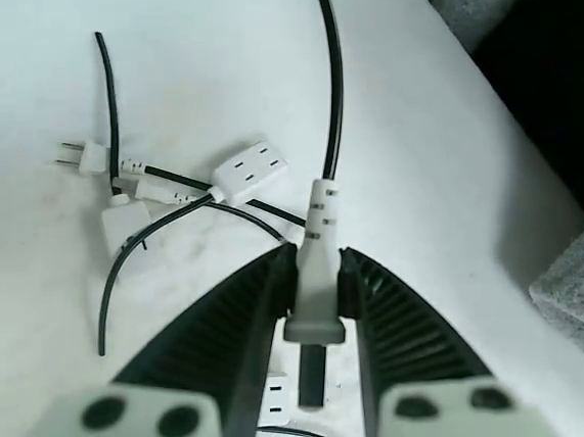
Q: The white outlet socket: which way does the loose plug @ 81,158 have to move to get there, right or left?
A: right
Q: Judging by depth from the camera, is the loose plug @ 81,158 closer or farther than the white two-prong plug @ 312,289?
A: farther
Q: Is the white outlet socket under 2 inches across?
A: Yes
